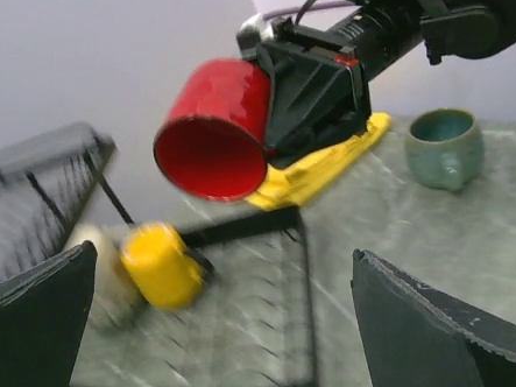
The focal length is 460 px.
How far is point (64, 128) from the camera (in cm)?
71.1
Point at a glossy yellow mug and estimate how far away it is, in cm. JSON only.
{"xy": [168, 276], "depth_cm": 60.2}
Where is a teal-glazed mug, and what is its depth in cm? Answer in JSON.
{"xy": [445, 150], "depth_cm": 60.0}
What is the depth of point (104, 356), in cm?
63.3
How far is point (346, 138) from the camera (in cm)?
36.2
